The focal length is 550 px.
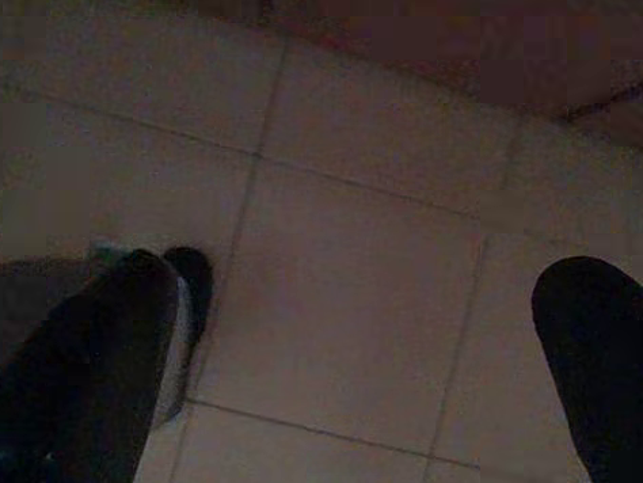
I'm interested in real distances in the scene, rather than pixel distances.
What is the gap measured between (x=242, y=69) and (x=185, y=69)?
2.45 inches

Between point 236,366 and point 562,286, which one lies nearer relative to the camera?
point 562,286

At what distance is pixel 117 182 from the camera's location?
59.3 centimetres

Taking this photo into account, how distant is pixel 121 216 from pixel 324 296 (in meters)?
0.242

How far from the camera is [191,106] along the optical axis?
599 mm

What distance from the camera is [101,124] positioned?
23.17 inches

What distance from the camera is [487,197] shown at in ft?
2.084

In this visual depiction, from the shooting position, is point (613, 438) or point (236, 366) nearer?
point (613, 438)

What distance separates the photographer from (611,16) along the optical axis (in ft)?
1.271

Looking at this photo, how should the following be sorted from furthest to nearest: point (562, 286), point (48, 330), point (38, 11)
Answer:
1. point (38, 11)
2. point (562, 286)
3. point (48, 330)

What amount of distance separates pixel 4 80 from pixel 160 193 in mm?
203

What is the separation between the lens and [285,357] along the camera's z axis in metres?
0.619

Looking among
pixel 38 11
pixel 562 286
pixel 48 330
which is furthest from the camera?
pixel 38 11

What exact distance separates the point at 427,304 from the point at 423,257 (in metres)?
0.055

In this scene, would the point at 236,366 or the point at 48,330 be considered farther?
the point at 236,366

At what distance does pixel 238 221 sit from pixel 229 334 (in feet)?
0.416

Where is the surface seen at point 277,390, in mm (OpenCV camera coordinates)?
(-51, 169, 621)

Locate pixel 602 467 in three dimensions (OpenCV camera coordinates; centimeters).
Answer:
(4.0, 3.2, 7.8)

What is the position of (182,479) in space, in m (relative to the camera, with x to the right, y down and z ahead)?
(-0.159, 0.271, 0.614)

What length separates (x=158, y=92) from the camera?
23.39 inches

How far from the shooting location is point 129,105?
591 mm

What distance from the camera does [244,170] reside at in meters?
0.607
